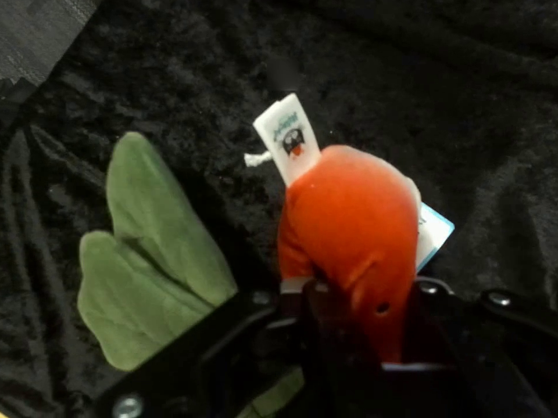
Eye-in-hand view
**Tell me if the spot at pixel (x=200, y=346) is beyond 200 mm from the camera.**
No.

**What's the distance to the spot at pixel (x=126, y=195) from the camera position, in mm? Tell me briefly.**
The camera is separated from the spot at pixel (x=126, y=195) by 197 mm.

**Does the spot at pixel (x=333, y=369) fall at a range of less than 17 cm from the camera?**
Yes.

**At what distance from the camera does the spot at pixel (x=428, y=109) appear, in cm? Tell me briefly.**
The spot at pixel (x=428, y=109) lies at roughly 19.2 cm from the camera.

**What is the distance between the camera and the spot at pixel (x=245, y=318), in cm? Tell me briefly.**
In this image, the depth of the spot at pixel (x=245, y=318) is roughly 11.1 cm.

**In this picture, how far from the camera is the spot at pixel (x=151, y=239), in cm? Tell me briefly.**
The depth of the spot at pixel (x=151, y=239) is 19.7 cm.

